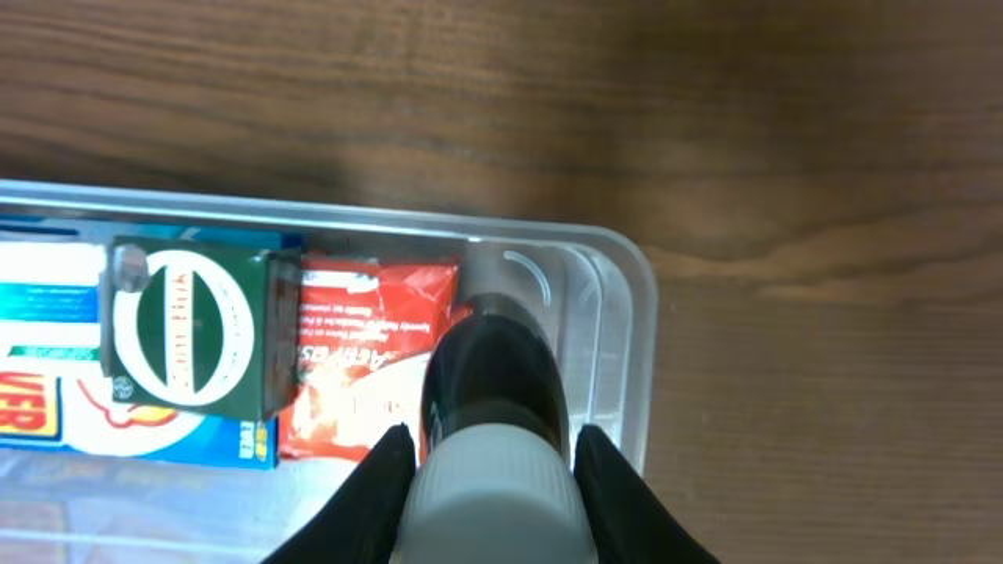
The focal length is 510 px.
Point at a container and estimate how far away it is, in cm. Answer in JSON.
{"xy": [119, 509], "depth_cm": 25.6}
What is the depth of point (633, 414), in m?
0.246
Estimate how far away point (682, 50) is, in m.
0.224
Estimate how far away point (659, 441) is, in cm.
24.7
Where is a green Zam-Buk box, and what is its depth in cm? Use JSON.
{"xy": [207, 296], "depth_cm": 17.8}
